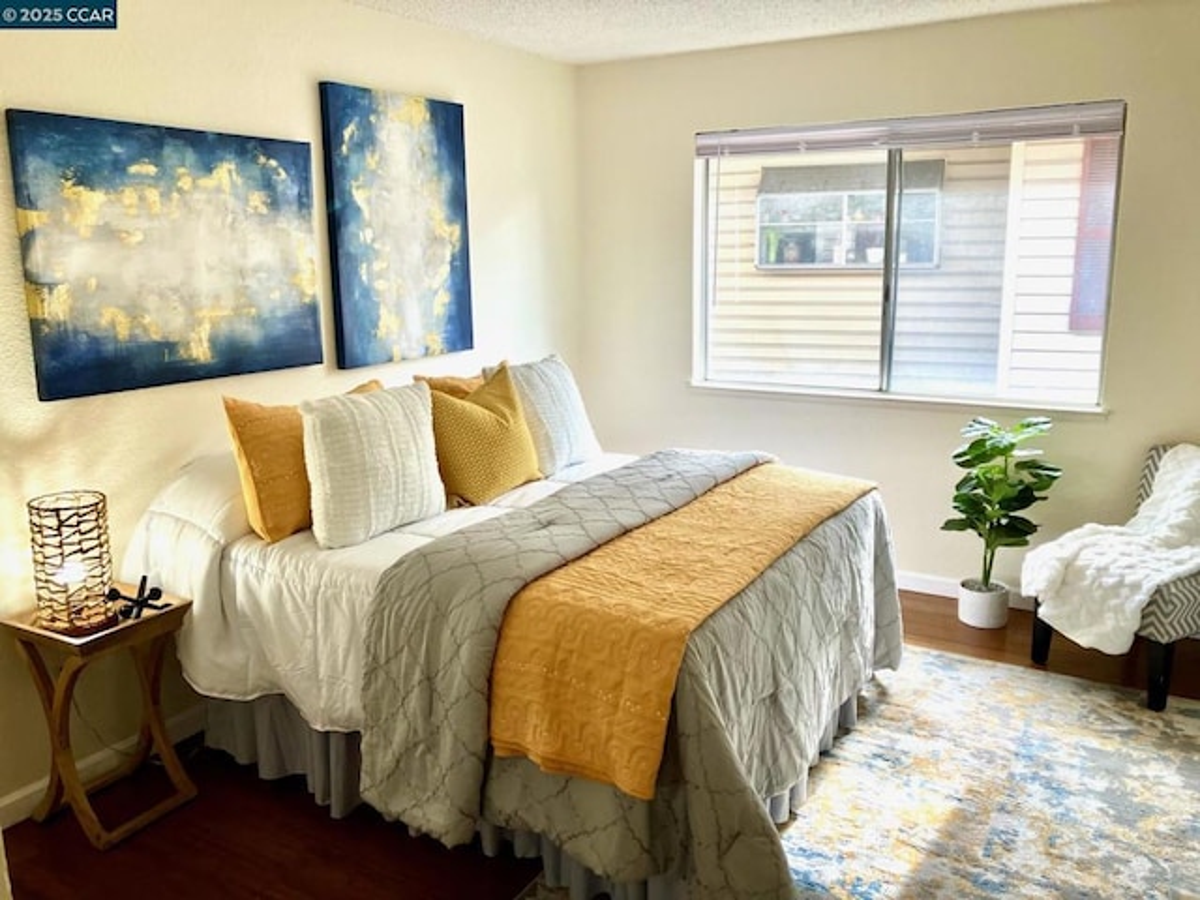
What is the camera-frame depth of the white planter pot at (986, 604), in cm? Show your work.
Edge pixels: (957, 604), (1009, 604)
Real size across the line of sight ≈ 20.6 cm
Size in pixels = 1009 - 957 = 52 px
Focal length ≈ 970 px
Distance = focal length × real size / size in pixels = 970 × 20.6 / 52 = 384.3 cm
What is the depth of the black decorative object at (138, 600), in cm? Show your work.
Edge pixels: (115, 609), (162, 592)
Real size across the line of sight ≈ 13.1 cm
Size in pixels = √((162 - 115)² + (609 - 592)²) = 50 px
Distance = focal length × real size / size in pixels = 970 × 13.1 / 50 = 254.1 cm
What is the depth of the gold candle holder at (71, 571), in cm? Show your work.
Edge pixels: (66, 491), (78, 635)
Real size across the line of sight ≈ 36.3 cm
Size in pixels = √((78 - 66)² + (635 - 491)²) = 144 px
Distance = focal length × real size / size in pixels = 970 × 36.3 / 144 = 244.5 cm
